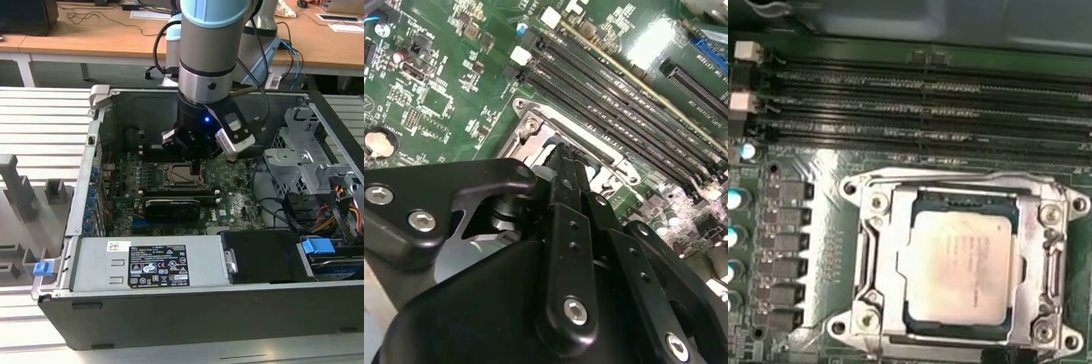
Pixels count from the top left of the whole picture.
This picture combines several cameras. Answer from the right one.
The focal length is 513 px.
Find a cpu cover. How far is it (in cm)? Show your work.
Pixel: (1048, 261)
Edges: (952, 360), (960, 172)
Size in the image = sqrt((960 - 952)^2 + (360 - 172)^2) = 188 px
Real size ≈ 7.5 cm
Distance = focal length * real size / size in the image = 513 * 7.5 / 188 = 20.5 cm
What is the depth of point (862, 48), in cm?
21.2
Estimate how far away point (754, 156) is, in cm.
20.2
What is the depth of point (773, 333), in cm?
20.3
